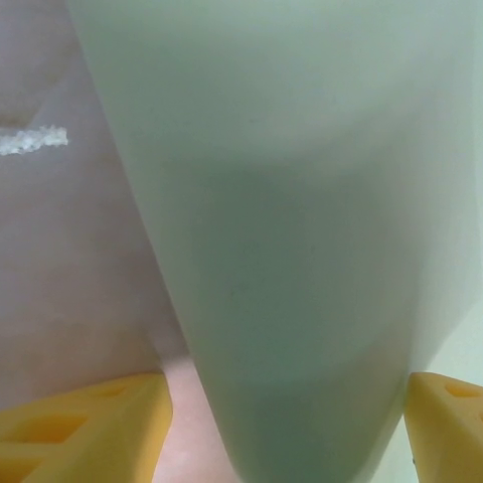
wrist image vertical delta from the tool axis to the paper at pixel [299, 201] (centimeters)	up: 4.3
the paper at pixel [299, 201] camera depth (centimeters)	8.4
the paper at pixel [299, 201] left-right offset relative to the gripper (centimeters)	right: 0.3
